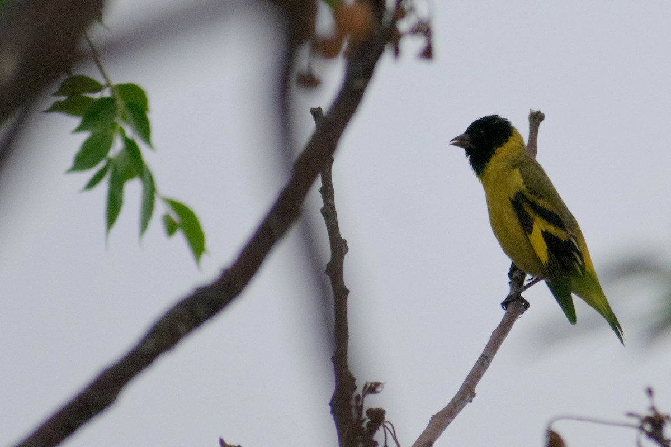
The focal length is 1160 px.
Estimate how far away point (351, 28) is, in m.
0.401
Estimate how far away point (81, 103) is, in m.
0.503
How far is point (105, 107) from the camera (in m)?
0.498
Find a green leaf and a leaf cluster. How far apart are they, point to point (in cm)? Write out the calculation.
Green leaf: pixel (114, 194), depth ≈ 51.5 cm
Leaf cluster: pixel (121, 151), depth ≈ 51.4 cm
Gap in the image plane ≈ 1.9 cm
Depth gap = 51.5 - 51.4 = 0.1 cm
Total distance = √(gap in the image plane² + depth gap²) = √(1.9² + 0.1²) = 1.9 cm
